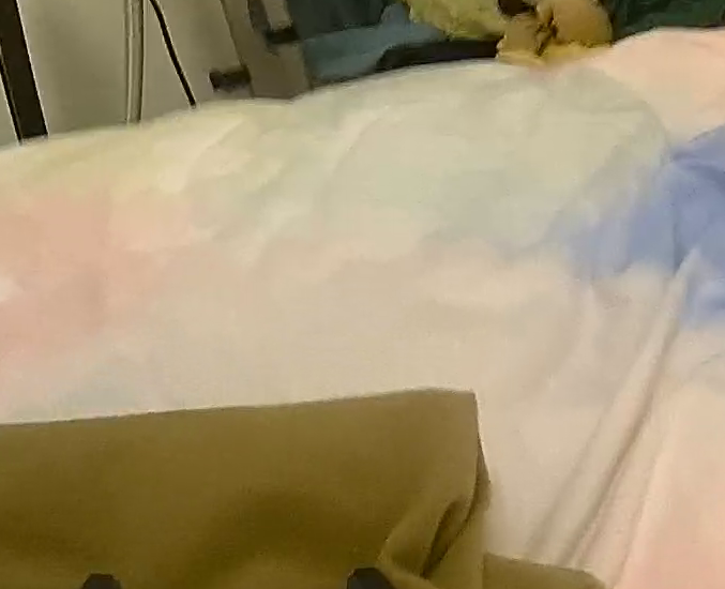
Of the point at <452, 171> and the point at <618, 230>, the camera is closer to the point at <618, 230>.
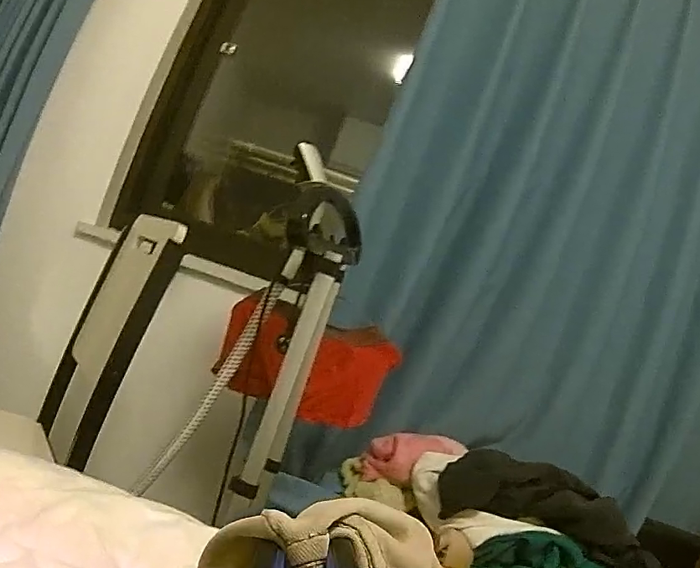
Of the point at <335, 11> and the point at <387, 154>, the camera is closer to the point at <387, 154>.
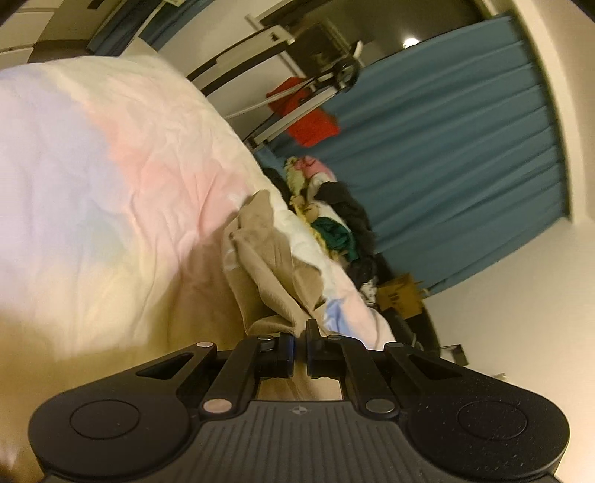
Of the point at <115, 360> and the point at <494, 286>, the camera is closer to the point at <115, 360>.
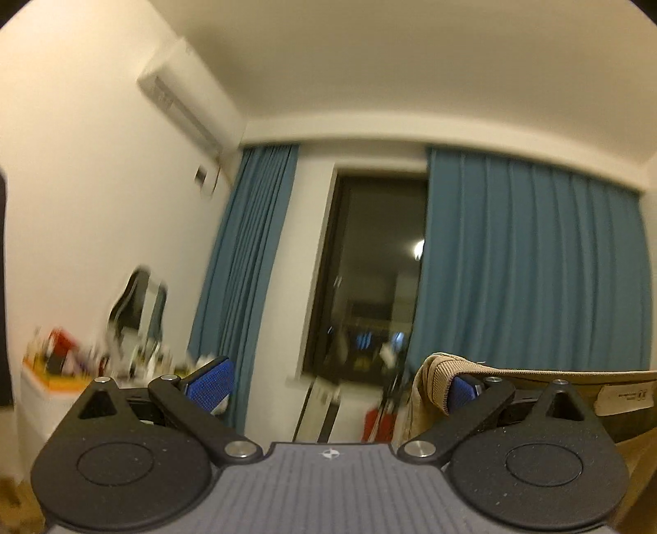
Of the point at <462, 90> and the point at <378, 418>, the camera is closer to the point at <378, 418>.
